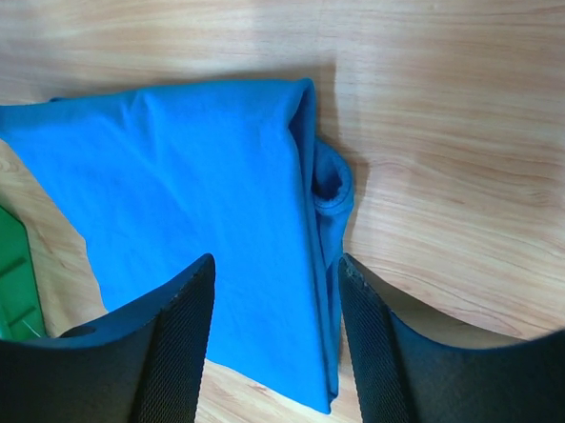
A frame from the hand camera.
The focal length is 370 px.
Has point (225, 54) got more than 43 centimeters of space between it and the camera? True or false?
false
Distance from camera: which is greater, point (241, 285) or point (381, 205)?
point (241, 285)
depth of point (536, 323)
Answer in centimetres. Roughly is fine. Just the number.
17
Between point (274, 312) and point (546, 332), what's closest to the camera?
point (546, 332)
